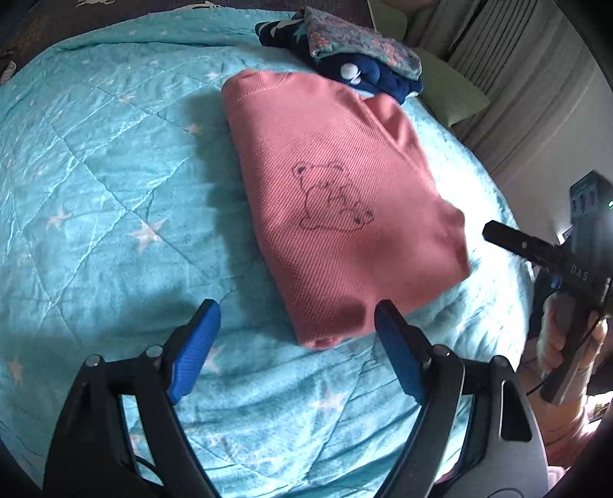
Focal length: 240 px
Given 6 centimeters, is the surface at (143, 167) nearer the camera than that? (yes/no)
No
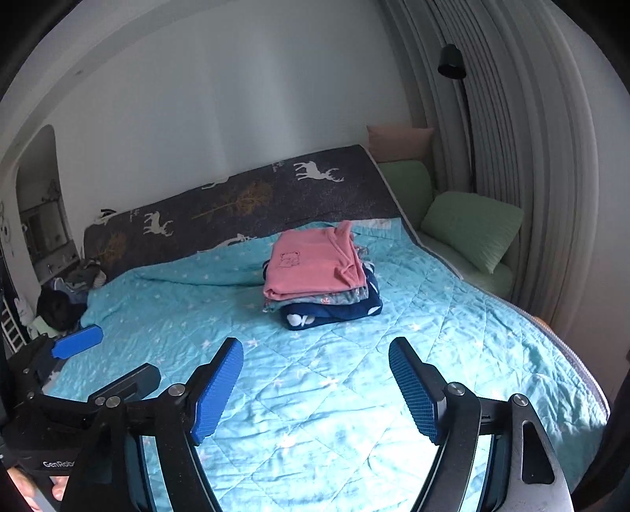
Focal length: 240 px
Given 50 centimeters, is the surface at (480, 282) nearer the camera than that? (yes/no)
No
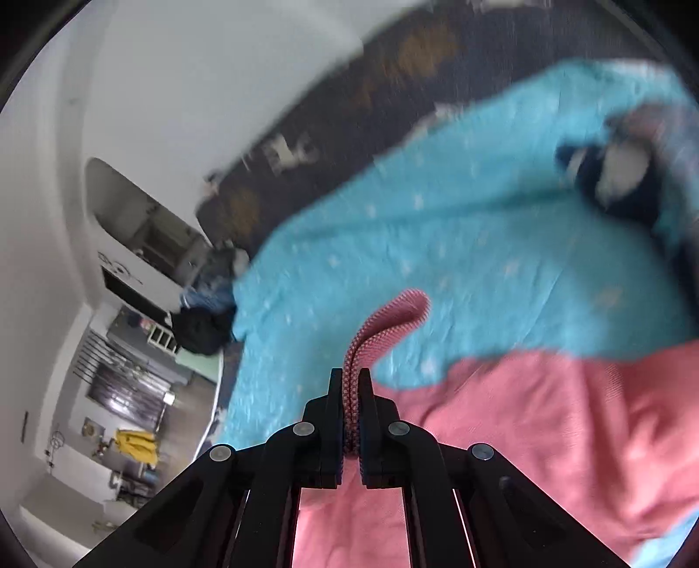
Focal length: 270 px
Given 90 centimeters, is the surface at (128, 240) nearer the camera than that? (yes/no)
No
